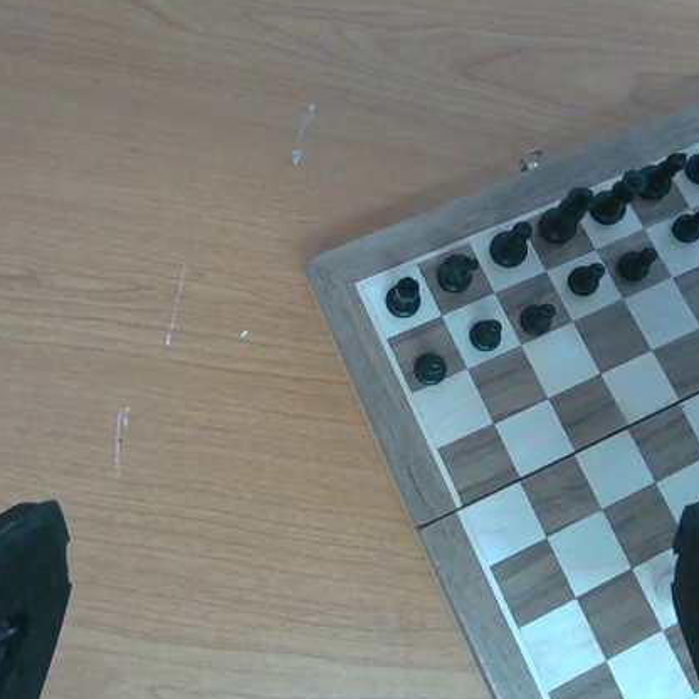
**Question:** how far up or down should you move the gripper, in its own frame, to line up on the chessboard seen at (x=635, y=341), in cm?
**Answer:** 8.6 down

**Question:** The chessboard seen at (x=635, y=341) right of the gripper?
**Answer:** Yes.

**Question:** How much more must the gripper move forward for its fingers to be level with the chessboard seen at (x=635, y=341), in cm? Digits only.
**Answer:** 22.7

